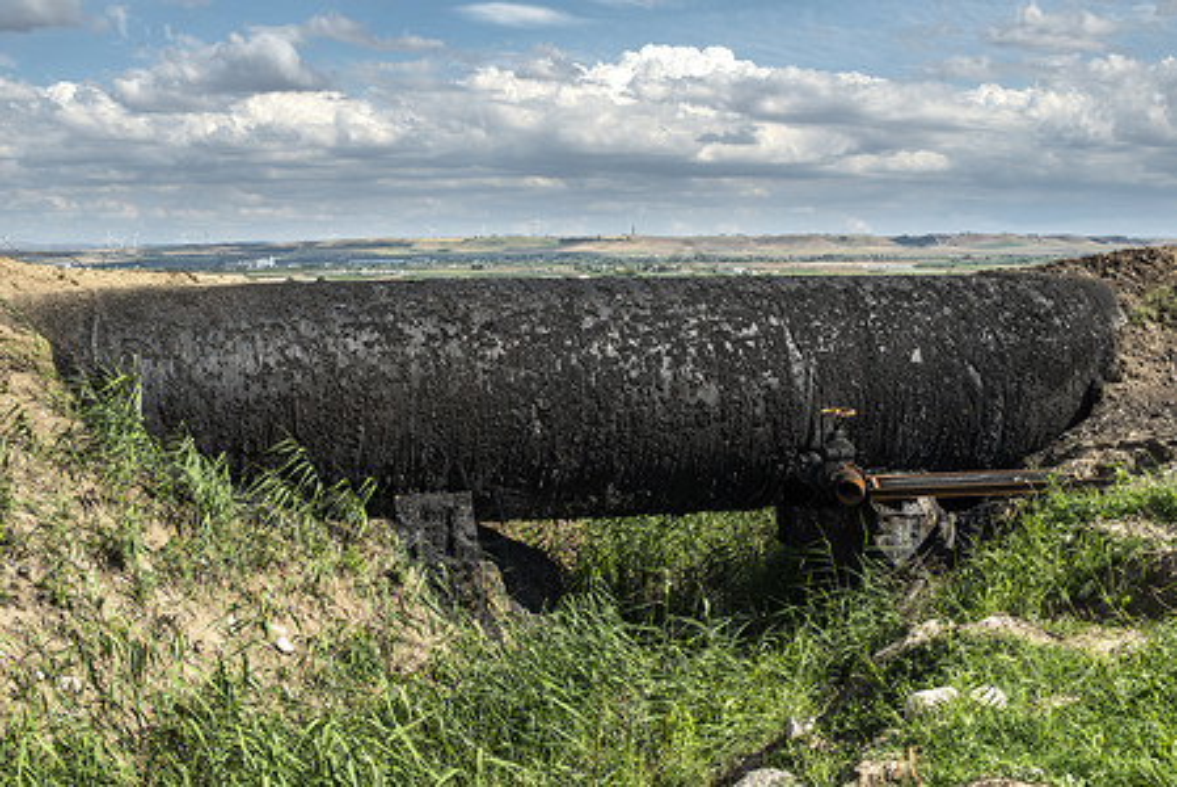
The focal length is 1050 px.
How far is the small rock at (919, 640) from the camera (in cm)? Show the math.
Edges: (873, 658), (955, 622)
Actual span: about 37.7 cm
Span in the image = sqrt((955 - 873)^2 + (658 - 622)^2) = 90 px
Distance from the camera = focal length * actual span / span in the image = 1050 * 37.7 / 90 = 439.8 cm
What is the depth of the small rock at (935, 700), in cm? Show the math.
Edges: (904, 708), (957, 691)
Actual span: about 19.1 cm
Span in the image = sqrt((957 - 904)^2 + (708 - 691)^2) = 56 px
Distance from the camera = focal length * actual span / span in the image = 1050 * 19.1 / 56 = 358.1 cm
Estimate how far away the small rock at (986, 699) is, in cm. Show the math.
Edges: (969, 693), (1008, 700)
Actual span: about 13.3 cm
Span in the image = sqrt((1008 - 969)^2 + (700 - 693)^2) = 40 px
Distance from the camera = focal length * actual span / span in the image = 1050 * 13.3 / 40 = 349.1 cm
